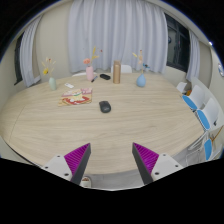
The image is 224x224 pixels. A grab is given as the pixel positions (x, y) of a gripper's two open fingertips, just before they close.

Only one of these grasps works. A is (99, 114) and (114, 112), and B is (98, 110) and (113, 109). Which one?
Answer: B

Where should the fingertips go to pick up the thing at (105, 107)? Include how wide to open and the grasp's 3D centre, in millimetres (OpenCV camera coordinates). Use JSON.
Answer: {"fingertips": [[97, 109], [111, 105]], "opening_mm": 88, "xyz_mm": [-44, -26, 518]}

